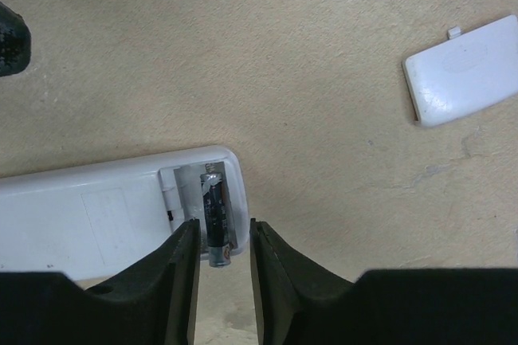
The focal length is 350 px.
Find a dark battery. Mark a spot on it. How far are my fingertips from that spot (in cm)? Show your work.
Where the fingertips would meet: pixel (225, 220), depth ≈ 14.8 cm
Dark battery: pixel (210, 179), depth ≈ 14.8 cm
Ahead = object depth - fingertip depth = 14.8 - 14.8 = 0.0 cm
Right of the fingertips ≈ -0.6 cm
Down from the fingertips ≈ -1.7 cm
Straight-line distance = √(ahead² + right² + down²) = √(0.0² + (-0.6)² + (-1.7)²) = 1.8 cm
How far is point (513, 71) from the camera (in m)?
0.149
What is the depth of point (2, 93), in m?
0.148
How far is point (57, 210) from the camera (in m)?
0.150
